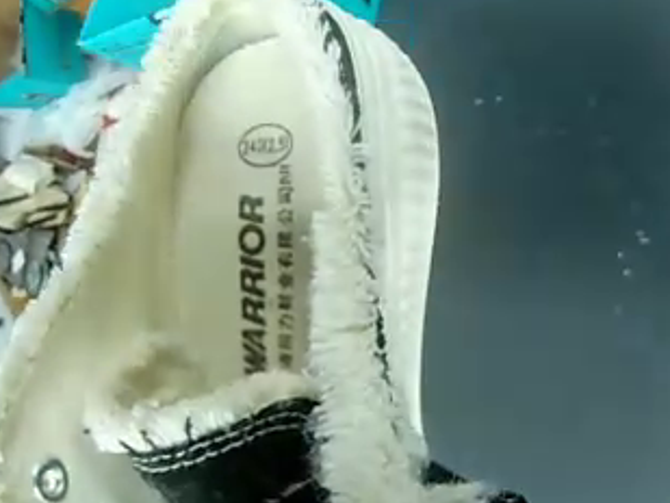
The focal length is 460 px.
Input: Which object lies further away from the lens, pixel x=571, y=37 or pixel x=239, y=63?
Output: Pixel x=571, y=37, it's more distant.
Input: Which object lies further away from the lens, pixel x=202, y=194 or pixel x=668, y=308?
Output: Pixel x=668, y=308, it's more distant.
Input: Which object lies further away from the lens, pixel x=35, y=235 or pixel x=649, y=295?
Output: Pixel x=35, y=235, it's more distant.
